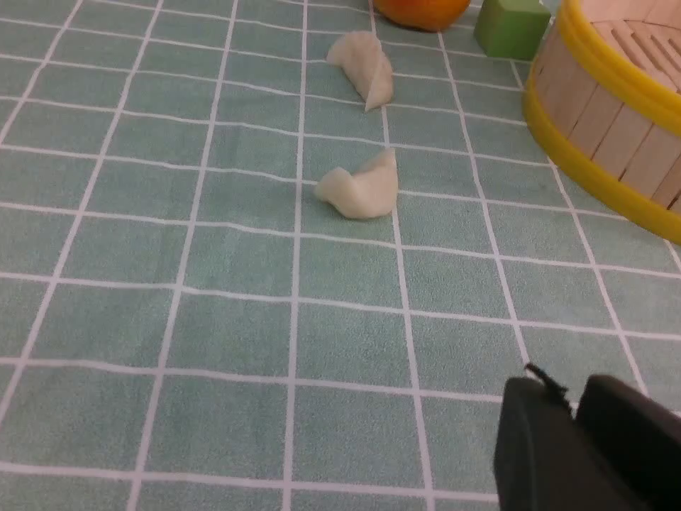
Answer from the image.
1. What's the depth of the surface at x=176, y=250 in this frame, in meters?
Roughly 0.271 meters.
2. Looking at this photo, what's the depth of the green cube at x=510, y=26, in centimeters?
Roughly 43.1 centimeters.
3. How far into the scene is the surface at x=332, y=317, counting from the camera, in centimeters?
Roughly 26.1 centimeters.
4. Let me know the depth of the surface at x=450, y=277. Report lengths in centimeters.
Roughly 29.2 centimeters.
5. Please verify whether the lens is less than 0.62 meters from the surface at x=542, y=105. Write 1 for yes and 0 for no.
1
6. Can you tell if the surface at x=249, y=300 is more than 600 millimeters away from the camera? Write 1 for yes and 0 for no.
0
